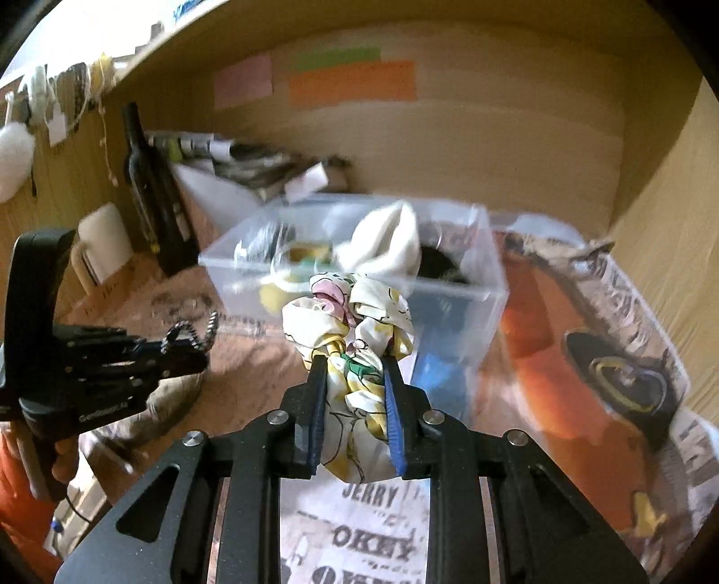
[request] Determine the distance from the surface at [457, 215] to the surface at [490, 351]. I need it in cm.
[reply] 24.1 centimeters
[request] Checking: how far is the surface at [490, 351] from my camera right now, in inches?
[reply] 8.3 inches
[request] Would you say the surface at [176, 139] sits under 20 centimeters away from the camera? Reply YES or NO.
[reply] NO
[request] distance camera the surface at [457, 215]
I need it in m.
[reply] 0.379 meters
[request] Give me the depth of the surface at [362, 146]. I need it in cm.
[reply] 37.5 centimeters
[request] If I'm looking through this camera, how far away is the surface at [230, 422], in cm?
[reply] 17.1 centimeters
